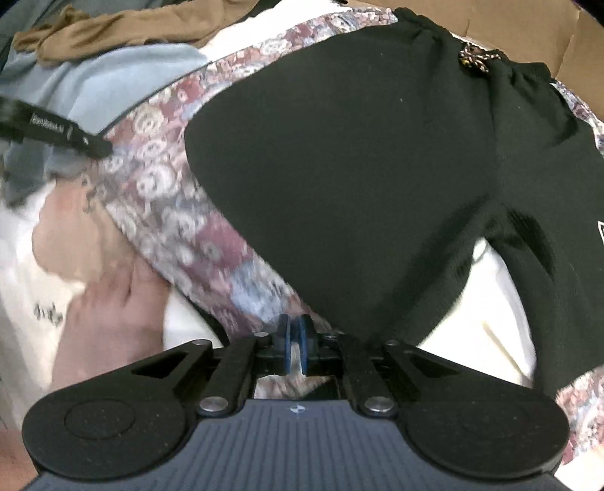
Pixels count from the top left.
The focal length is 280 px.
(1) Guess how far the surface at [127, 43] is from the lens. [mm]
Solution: It's about 241 mm away.
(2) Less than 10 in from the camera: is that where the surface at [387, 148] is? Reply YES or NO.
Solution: YES
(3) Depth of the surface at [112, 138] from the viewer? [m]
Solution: Approximately 0.238 m.
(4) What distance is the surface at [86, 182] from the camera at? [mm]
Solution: Maybe 233 mm.
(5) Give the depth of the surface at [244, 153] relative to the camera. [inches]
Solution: I'd estimate 8.5 in.
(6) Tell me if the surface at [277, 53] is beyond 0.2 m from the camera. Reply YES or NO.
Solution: YES
